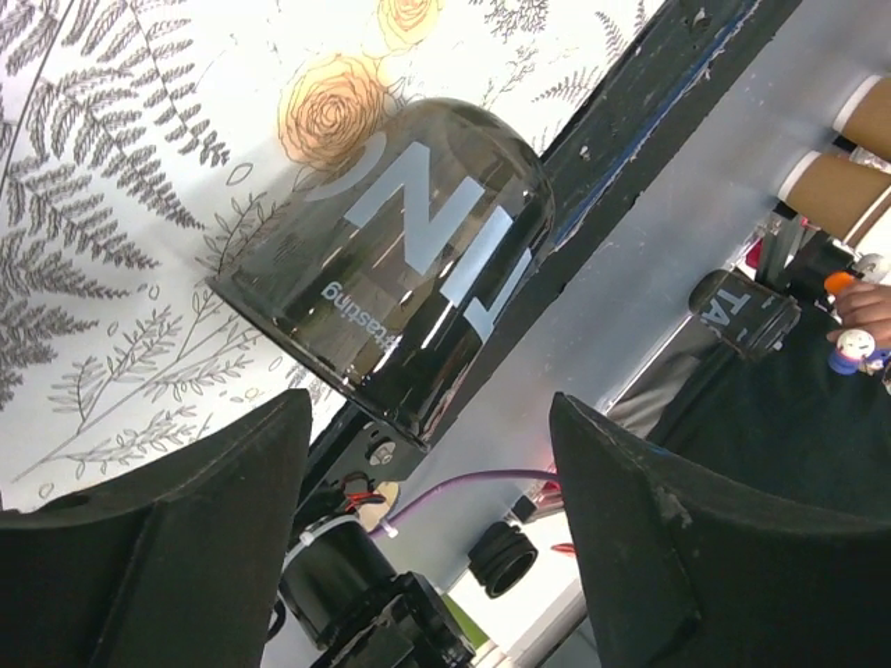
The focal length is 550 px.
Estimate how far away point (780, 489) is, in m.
0.761
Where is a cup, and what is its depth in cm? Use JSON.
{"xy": [840, 194], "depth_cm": 59.5}
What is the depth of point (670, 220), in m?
0.449
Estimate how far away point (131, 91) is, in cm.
13.3
